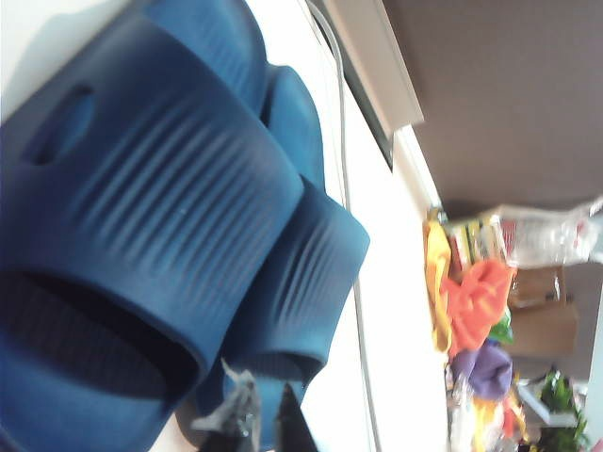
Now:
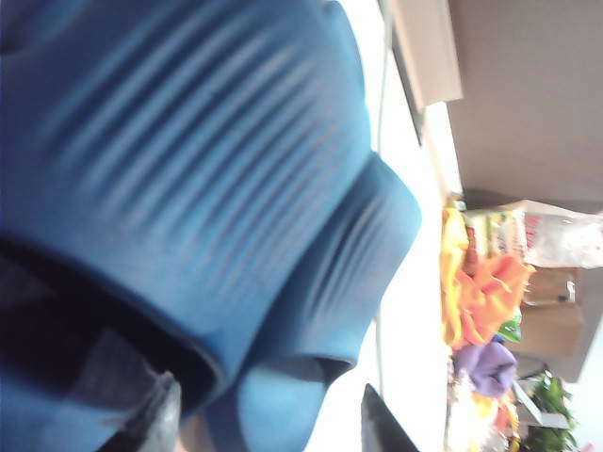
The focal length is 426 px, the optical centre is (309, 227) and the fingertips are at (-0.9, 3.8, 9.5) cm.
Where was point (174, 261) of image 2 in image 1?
[158, 281]
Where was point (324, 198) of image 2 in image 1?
[267, 227]
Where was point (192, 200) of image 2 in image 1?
[168, 239]
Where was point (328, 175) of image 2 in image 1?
[267, 211]
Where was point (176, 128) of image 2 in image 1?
[154, 195]
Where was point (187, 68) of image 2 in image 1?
[157, 156]
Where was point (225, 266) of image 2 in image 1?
[195, 283]
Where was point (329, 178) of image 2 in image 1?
[268, 212]
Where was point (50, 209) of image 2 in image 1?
[77, 254]
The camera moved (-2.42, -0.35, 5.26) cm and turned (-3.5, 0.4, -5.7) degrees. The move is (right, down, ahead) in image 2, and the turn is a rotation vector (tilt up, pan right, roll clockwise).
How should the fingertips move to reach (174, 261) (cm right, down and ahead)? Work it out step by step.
In image 1: (158, 281)
Lens distortion: small
Without the rotation = (158, 281) rotated by (3.5, -0.4, 5.7) degrees = (152, 240)
Shift in x = 152 − 174 = -22 px
Pixels from centre = 152 − 309 = -157 px
Depth = (focal length × move right − pixels from centre × move ahead) ÷ shift = (426 × (-2.42) − (-157) × 5.26) ÷ (-22) = (-1030.92 − (-825.82)) ÷ (-22) = -205.1 ÷ (-22) = 9.3 cm
Right of the camera = (x − centre x) × depth ÷ focal length = (174 − 309) × 9.3 ÷ 426 = -2.9 cm
Down from the camera = (y − centre y) × depth ÷ focal length = (261 − 227) × 9.3 ÷ 426 = 0.7 cm
From the fingertips = (right, down, depth) − fingertips = (-2.9, 0.7, 9.3) − (-0.9, 3.8, 9.5) = (-2.0, -3.1, -0.2) cm
Would closing now pinch that exact spot? no
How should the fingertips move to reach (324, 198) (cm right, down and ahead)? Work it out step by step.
In image 1: (267, 227)
Lens distortion: small
Without the rotation = (267, 227) rotated by (3.5, -0.4, 5.7) degrees = (265, 197)
Shift in x = 265 − 324 = -59 px
Pixels from centre = 265 − 309 = -44 px
Depth = (focal length × move right − pixels from centre × move ahead) ÷ shift = (426 × (-2.42) − (-44) × 5.26) ÷ (-59) = (-1030.92 − (-231.44)) ÷ (-59) = -799.48 ÷ (-59) = 13.6 cm
Right of the camera = (x − centre x) × depth ÷ focal length = (324 − 309) × 13.6 ÷ 426 = 0.5 cm
Down from the camera = (y − centre y) × depth ÷ focal length = (198 − 227) × 13.6 ÷ 426 = -0.9 cm
From the fingertips = (right, down, depth) − fingertips = (0.5, -0.9, 13.6) − (-0.9, 3.8, 9.5) = (1.4, -4.7, 4.1) cm
Would closing now pinch that exact spot? no
